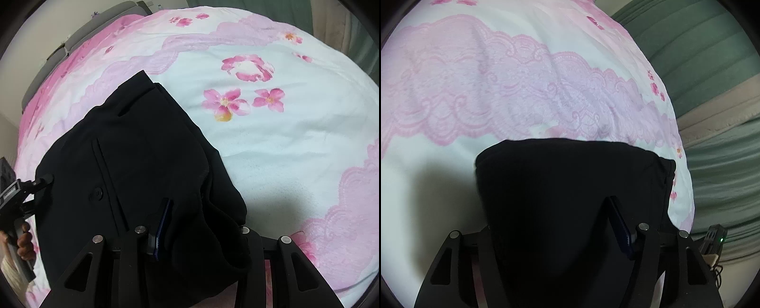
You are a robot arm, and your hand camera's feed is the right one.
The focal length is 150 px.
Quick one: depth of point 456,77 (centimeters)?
7.2 cm.
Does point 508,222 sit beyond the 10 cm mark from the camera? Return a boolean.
False
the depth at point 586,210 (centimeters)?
10.7 cm.
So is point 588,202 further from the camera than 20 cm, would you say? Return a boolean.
False
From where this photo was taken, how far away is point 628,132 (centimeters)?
20.6 cm.
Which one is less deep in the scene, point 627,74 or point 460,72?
Point 460,72.
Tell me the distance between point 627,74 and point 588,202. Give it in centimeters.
27.5 cm.
